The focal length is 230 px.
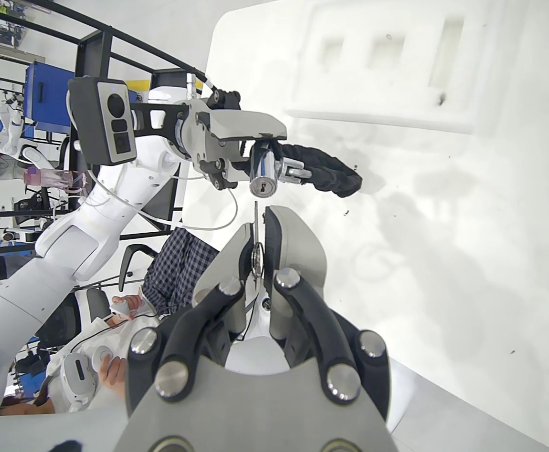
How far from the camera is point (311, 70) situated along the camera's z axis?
0.398 meters

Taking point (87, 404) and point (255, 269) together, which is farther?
point (87, 404)

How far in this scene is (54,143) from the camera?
2.797 meters

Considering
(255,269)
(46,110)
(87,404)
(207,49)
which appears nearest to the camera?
(255,269)

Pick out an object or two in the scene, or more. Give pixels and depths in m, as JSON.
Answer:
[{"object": "keyhole", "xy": [262, 188], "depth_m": 0.149}]

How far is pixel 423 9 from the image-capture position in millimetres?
295

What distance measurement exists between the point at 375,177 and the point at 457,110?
0.140 meters

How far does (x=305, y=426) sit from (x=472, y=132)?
0.412 m

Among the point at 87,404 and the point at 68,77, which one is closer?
the point at 87,404

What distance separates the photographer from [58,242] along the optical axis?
1.190 feet

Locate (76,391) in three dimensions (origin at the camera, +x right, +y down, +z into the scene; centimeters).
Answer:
(-55.3, 46.3, 57.2)

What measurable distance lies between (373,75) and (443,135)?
0.463ft

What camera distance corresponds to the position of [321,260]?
10.1 cm

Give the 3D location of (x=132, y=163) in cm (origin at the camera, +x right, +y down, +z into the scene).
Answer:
(-21.4, -9.3, 32.8)

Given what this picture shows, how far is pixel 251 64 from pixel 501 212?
1.758ft

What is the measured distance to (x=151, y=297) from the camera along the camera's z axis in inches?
33.50

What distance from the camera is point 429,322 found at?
0.360m

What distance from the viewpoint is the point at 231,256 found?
4.10 inches
